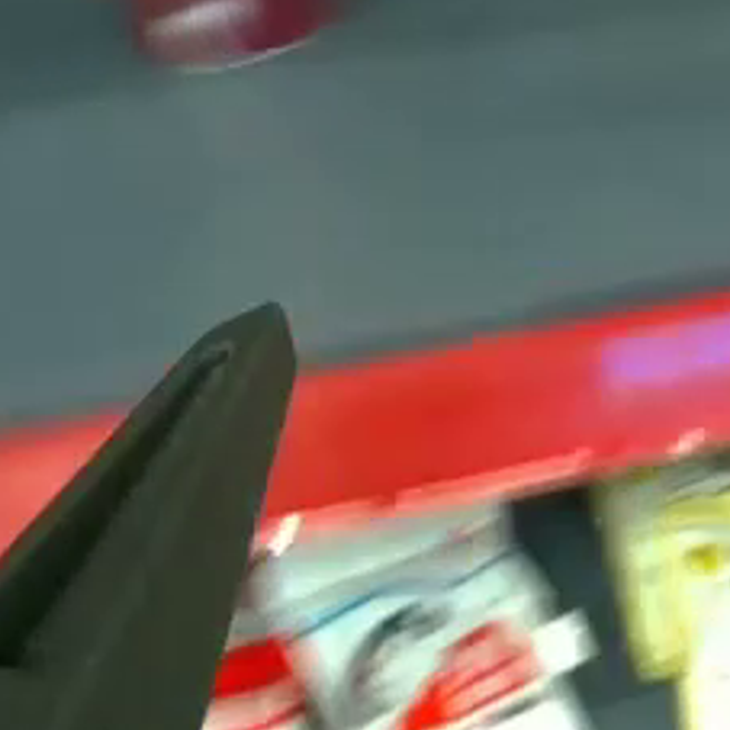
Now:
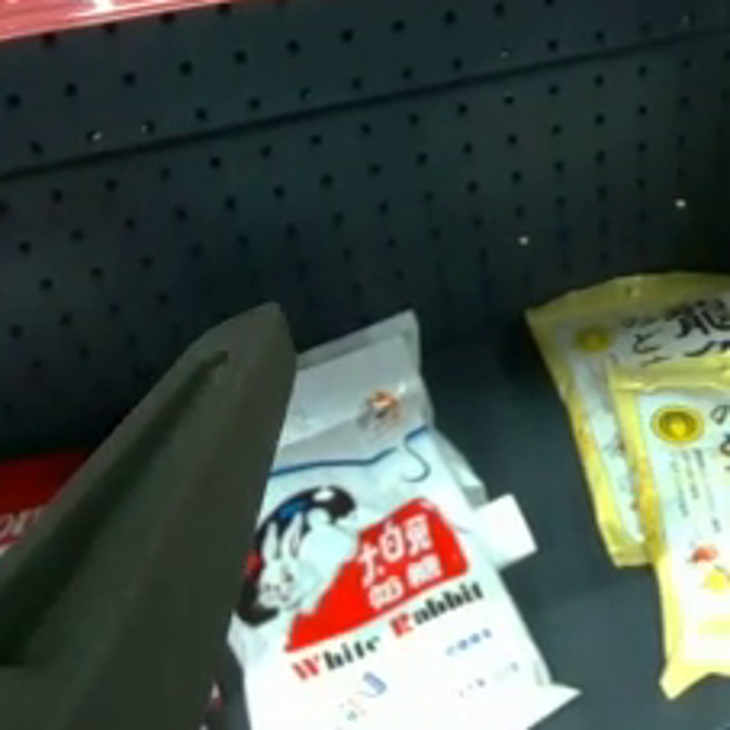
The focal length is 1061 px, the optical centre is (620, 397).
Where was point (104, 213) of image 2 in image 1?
hidden
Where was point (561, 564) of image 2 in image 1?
[612, 672]
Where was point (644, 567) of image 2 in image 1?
[667, 681]
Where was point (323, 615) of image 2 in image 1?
[414, 716]
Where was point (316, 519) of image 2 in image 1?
[410, 635]
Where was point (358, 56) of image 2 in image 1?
hidden
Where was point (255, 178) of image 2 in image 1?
hidden
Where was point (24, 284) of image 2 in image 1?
hidden
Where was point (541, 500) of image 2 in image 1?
[590, 615]
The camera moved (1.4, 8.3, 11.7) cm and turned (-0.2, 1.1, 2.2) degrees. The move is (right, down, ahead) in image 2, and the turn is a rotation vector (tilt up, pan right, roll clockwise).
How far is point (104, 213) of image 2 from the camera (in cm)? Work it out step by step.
In image 1: hidden, so can't triangulate
Depth: about 51.2 cm
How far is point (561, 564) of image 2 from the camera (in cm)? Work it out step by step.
In image 1: (612, 672)
Lens distortion: small
With the camera's turn undone = (612, 672) rotated by (0.2, -1.1, -2.2) degrees = (602, 669)
Disparity in y = 669 - 564 = 105 px
Pixels from centre = 669 - 397 = 272 px
Depth = (focal length * move down - pixels from centre * move ahead) / disparity = (1061 * 8.3 - 272 * 11.7) / 105 = (8806.3 - 3182.4) / 105 = 5623.9 / 105 = 53.6 cm
